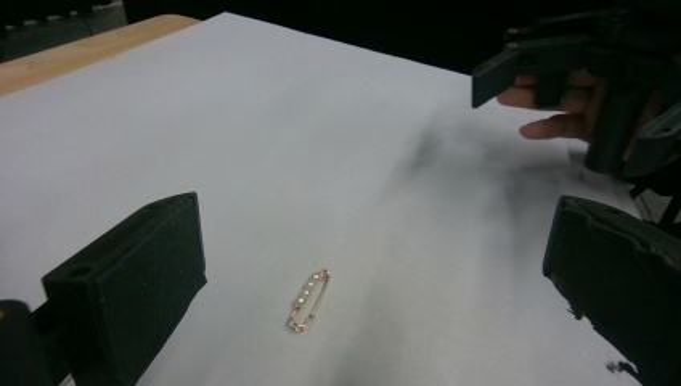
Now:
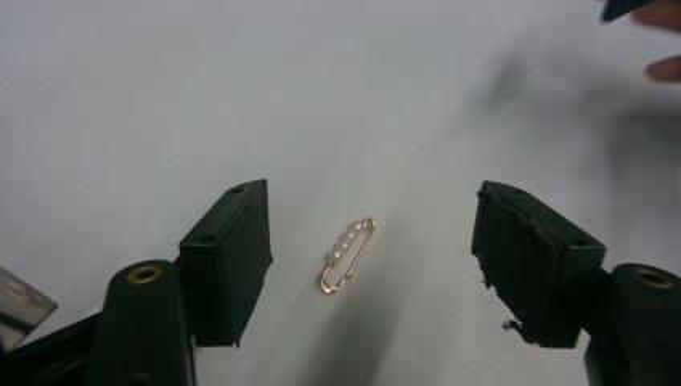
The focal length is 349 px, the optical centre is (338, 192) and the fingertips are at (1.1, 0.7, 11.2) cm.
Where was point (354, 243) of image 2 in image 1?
[314, 290]
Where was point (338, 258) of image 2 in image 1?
[302, 302]
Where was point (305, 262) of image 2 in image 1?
[277, 310]
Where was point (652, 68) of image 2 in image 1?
[523, 130]
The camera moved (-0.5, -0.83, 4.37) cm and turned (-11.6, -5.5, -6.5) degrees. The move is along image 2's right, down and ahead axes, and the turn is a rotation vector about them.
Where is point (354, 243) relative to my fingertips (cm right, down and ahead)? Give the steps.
In image 1: (314, 290)
Lens distortion: small
Without the rotation = (314, 290) rotated by (11.6, 5.5, 6.5) degrees = (341, 216)
Disparity in y = 216 − 243 = -27 px
Pixels from centre = 216 − 192 = 24 px
Depth = (focal length × move down − pixels from centre × move ahead) / disparity = (349 × (-0.83) − 24 × 4.37) / (-27) = (-289.67 − 104.88) / (-27) = -394.55 / (-27) = 14.6 cm
Right of the camera = (x − centre x) × depth / focal length = (354 − 338) × 14.6 / 349 = 0.7 cm
Down from the camera = (y − centre y) × depth / focal length = (243 − 192) × 14.6 / 349 = 2.1 cm
Offset = (right, down, depth) − fingertips = (0.7, 2.1, 14.6) − (1.1, 0.7, 11.2) = (-0.4, 1.4, 3.4) cm
Between the fingers? no
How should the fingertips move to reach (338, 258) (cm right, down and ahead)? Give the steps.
In image 1: (302, 302)
Lens distortion: small
Without the rotation = (302, 302) rotated by (11.6, 5.5, 6.5) degrees = (329, 225)
Disparity in y = 225 − 258 = -33 px
Pixels from centre = 225 − 192 = 33 px
Depth = (focal length × move down − pixels from centre × move ahead) / disparity = (349 × (-0.83) − 33 × 4.37) / (-33) = (-289.67 − 144.21) / (-33) = -433.88 / (-33) = 13.1 cm
Right of the camera = (x − centre x) × depth / focal length = (338 − 338) × 13.1 / 349 = 0.0 cm
Down from the camera = (y − centre y) × depth / focal length = (258 − 192) × 13.1 / 349 = 2.5 cm
Offset = (right, down, depth) − fingertips = (0.0, 2.5, 13.1) − (1.1, 0.7, 11.2) = (-1.1, 1.8, 1.9) cm
Between the fingers? no
